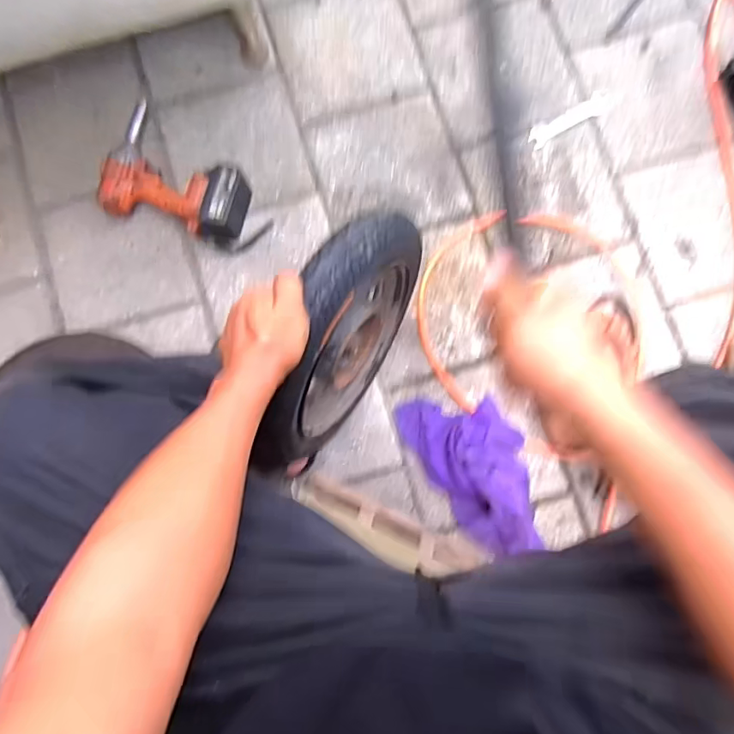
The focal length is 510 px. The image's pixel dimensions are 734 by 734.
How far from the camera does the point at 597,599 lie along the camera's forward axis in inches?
15.87

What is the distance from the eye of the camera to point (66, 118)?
924 mm

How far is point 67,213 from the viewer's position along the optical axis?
90.0 cm

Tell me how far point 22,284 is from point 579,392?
92.1 centimetres

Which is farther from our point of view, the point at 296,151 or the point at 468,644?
the point at 296,151

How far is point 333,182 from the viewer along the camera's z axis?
2.938ft

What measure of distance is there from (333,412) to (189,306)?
1.050ft

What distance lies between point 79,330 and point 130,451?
54.5cm

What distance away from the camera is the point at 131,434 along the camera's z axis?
0.427 m

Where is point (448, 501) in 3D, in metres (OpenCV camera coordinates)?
(0.134, 0.222, 0.838)

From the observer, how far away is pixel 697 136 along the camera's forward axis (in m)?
0.880

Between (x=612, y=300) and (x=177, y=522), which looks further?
(x=612, y=300)

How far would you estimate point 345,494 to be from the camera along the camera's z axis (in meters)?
0.816

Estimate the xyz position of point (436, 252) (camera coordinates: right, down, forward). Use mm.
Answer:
(120, -199, 882)

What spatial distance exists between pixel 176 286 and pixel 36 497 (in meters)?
0.564

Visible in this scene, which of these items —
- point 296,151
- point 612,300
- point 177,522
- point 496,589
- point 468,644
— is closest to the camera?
point 177,522

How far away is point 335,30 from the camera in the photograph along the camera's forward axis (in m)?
0.922

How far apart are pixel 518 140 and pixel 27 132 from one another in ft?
2.850

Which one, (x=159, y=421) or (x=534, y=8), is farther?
(x=534, y=8)

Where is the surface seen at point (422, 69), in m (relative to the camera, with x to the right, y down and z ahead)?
(0.099, -0.531, 0.908)

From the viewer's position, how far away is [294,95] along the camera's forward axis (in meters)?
0.917

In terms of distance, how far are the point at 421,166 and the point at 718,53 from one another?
0.546 meters

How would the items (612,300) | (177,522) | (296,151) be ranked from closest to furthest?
(177,522), (612,300), (296,151)
